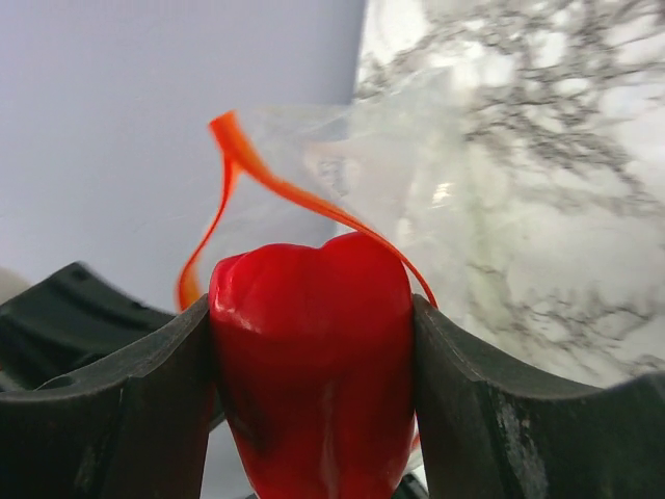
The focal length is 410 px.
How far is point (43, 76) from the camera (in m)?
0.441
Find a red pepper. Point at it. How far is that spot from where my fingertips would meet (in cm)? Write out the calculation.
Where the fingertips would meet: at (318, 305), depth ≈ 14.9 cm
Red pepper: at (313, 337), depth ≈ 11.4 cm
Forward = object depth - fingertip depth = 11.4 - 14.9 = -3.5 cm
Right of the fingertips ≈ 0.0 cm
Down from the fingertips ≈ 0.4 cm
Distance = √(forward² + right² + down²) = √((-3.5)² + 0.0² + 0.4²) = 3.5 cm
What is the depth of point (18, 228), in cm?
47.0
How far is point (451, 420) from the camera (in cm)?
9.0
